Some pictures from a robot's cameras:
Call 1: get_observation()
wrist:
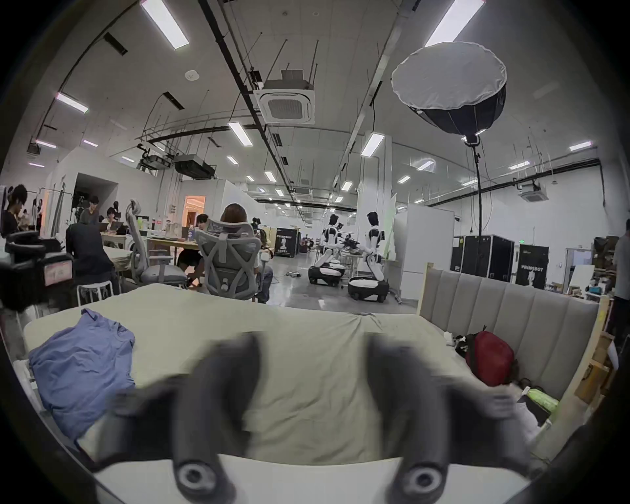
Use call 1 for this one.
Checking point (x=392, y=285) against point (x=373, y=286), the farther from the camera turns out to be point (x=392, y=285).
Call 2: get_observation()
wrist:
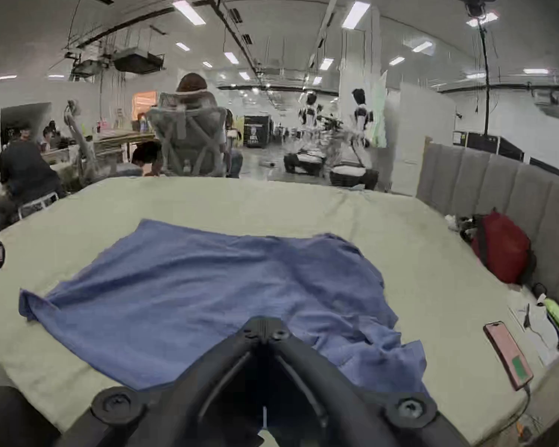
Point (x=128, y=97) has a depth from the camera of 5.31 m.
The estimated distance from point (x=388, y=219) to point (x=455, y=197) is 0.41 m.
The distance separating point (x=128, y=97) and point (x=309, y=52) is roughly 6.64 m.
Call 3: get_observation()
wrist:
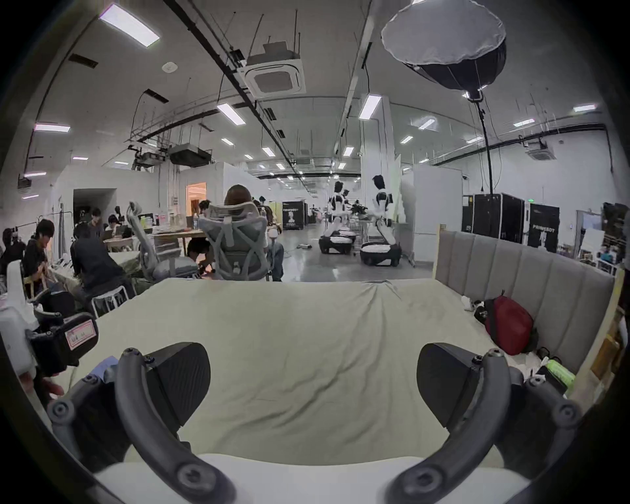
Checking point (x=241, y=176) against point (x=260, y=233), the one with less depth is point (x=260, y=233).
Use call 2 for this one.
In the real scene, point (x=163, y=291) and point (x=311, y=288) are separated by 0.25 m, point to point.
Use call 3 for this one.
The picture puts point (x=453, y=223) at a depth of 2.70 m.
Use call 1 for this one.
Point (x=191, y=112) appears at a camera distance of 4.21 m.
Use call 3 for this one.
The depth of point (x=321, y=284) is 1.13 m.
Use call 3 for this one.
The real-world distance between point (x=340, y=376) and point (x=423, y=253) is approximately 3.12 m.
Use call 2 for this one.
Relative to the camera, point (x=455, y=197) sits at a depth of 0.75 m.
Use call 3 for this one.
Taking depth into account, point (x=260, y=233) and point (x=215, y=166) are 6.54 m apart.
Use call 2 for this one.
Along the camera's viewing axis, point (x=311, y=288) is 0.35 m out.
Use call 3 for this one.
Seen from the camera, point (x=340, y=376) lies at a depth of 0.44 m.
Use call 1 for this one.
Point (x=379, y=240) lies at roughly 3.01 m from the camera.
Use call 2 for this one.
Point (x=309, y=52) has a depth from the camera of 5.97 m.
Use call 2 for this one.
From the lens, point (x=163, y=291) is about 0.32 m away.
